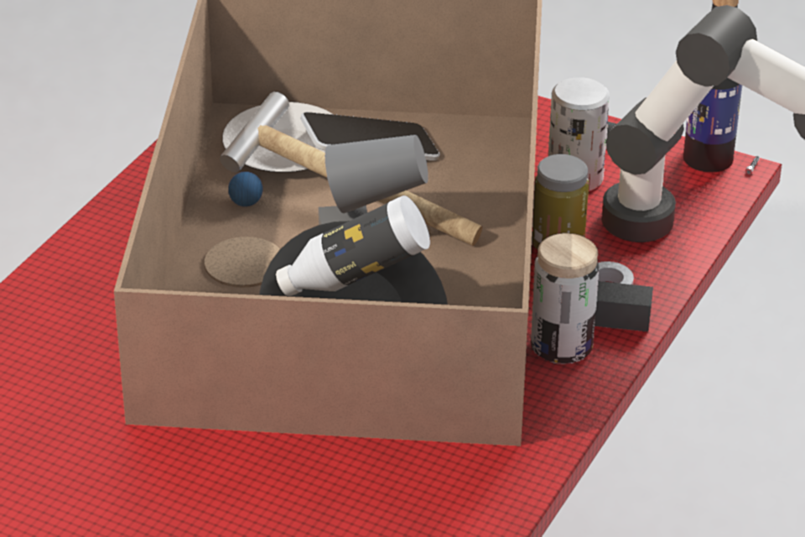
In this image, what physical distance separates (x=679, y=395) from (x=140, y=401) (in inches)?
54.28

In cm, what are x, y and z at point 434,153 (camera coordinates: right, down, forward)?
(3.8, -13.5, 264.4)

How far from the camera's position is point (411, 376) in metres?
2.21

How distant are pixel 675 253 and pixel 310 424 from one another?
0.50 meters

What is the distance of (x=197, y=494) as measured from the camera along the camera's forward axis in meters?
2.19

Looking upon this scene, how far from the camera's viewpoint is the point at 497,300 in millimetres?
2439

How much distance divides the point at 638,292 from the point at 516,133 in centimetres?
37.1

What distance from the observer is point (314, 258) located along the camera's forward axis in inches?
90.23

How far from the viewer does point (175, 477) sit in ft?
7.26

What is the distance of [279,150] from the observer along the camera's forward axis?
2.57 metres

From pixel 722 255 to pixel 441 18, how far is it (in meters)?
0.44

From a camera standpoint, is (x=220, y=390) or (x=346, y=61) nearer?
(x=220, y=390)

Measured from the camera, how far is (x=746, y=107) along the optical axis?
4.10 m

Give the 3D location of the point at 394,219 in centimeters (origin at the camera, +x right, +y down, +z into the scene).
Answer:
(-0.8, -4.9, 226.2)

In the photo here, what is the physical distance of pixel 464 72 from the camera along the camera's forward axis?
2695 millimetres

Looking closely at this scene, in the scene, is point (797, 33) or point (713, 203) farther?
point (797, 33)

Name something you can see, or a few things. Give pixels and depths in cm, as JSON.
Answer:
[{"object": "phone", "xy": [360, 130], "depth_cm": 263.8}, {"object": "block", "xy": [623, 306], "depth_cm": 238.8}]

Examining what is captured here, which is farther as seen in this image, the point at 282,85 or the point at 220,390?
the point at 282,85
